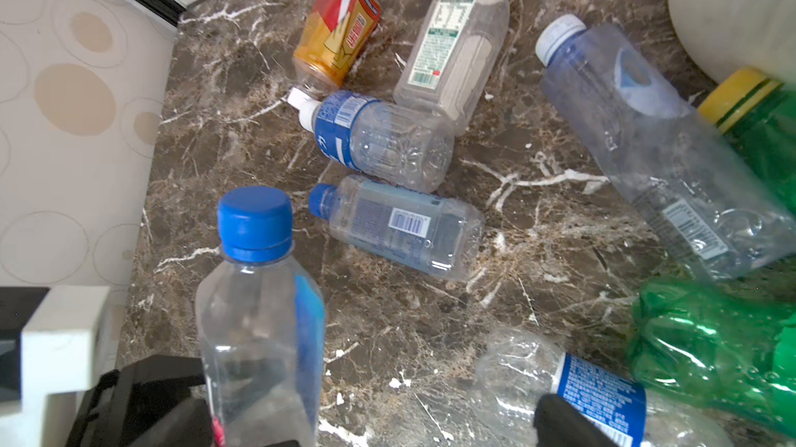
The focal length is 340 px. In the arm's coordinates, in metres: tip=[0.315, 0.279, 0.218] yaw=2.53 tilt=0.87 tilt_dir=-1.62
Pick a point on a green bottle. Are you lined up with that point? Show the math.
Green bottle: pixel (752, 359)
Where the gripper would land if it went straight down: (496, 352)
Offset right in the picture ≈ 0.118 m
Offset up in the picture ≈ 0.003 m
Picture right, in the arm's axes = (cos(yaw), sin(yaw)) = (cos(2.53), sin(2.53)) = (-0.819, 0.574)
Picture up, in the arm's axes = (-sin(yaw), cos(yaw)) = (-0.574, -0.819)
Move = offset right * picture right + offset up * picture up = 0.118 * (-0.819, 0.574) + 0.003 * (-0.574, -0.819) = (-0.098, 0.065) m
Goal = tip + move = (0.315, 0.279) + (-0.098, 0.065) = (0.217, 0.344) m
Distance to move = sqrt((-0.098)^2 + 0.065^2) = 0.118 m
Lined up (within 0.02 m)? 0.118 >= 0.02, so no
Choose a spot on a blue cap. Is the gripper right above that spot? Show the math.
Blue cap: pixel (253, 207)
Where the gripper would land if it went straight down: (496, 352)
Offset right in the picture ≈ -0.055 m
Offset up in the picture ≈ 0.064 m
Picture right, in the arm's axes = (cos(yaw), sin(yaw)) = (cos(2.53), sin(2.53)) = (-0.819, 0.574)
Picture up, in the arm's axes = (-sin(yaw), cos(yaw)) = (-0.574, -0.819)
Move = offset right * picture right + offset up * picture up = -0.055 * (-0.819, 0.574) + 0.064 * (-0.574, -0.819) = (0.008, -0.084) m
Goal = tip + move = (0.315, 0.279) + (0.008, -0.084) = (0.323, 0.195) m
Distance to move = sqrt(0.008^2 + (-0.084)^2) = 0.084 m
Lined up (within 0.02 m)? 0.084 >= 0.02, so no
